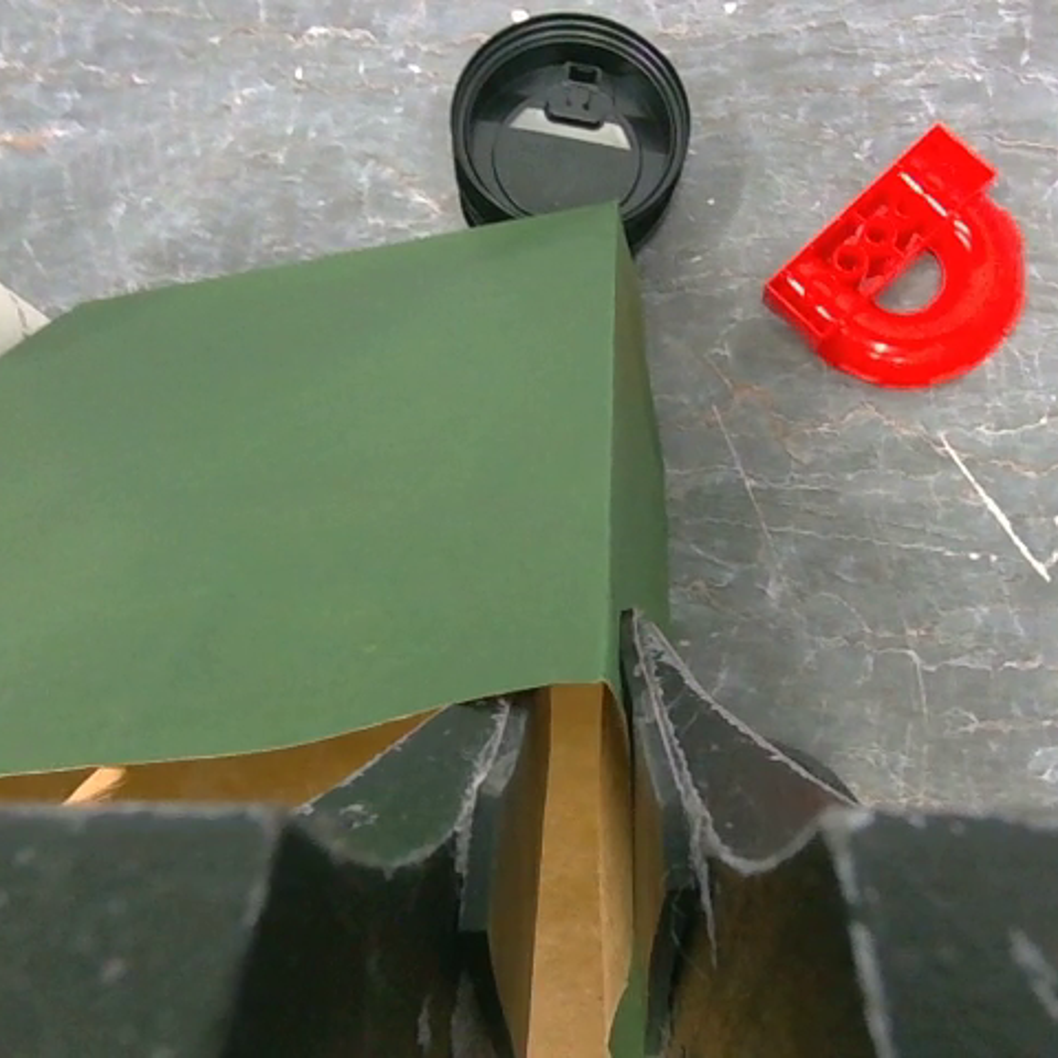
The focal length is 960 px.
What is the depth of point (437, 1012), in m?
0.060
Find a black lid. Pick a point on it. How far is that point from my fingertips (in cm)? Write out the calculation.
Where the fingertips would meet: at (582, 639), depth: about 15.0 cm
Black lid: at (567, 115), depth: about 37.7 cm
Forward = object depth - fingertip depth = 37.7 - 15.0 = 22.7 cm
Right of the fingertips: about -0.8 cm
Down from the fingertips: about -18.2 cm
Distance = sqrt(forward^2 + right^2 + down^2) = sqrt(22.7^2 + (-0.8)^2 + (-18.2)^2) = 29.1 cm
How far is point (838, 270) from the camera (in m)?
0.371
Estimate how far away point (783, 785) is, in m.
0.082
